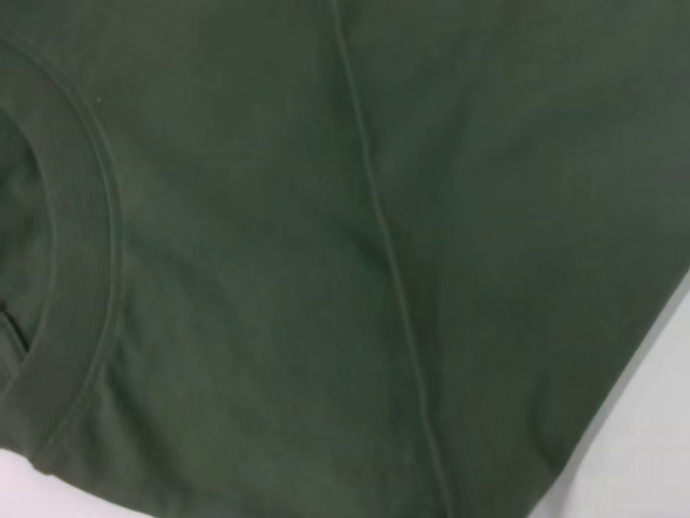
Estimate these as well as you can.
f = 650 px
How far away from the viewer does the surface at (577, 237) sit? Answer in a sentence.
In this image, the depth of the surface at (577, 237) is roughly 209 mm.
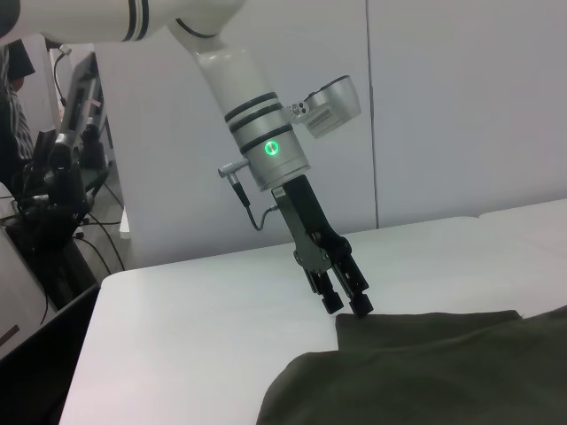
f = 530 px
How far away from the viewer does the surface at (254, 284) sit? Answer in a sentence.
In this image, the depth of the surface at (254, 284) is roughly 717 mm.
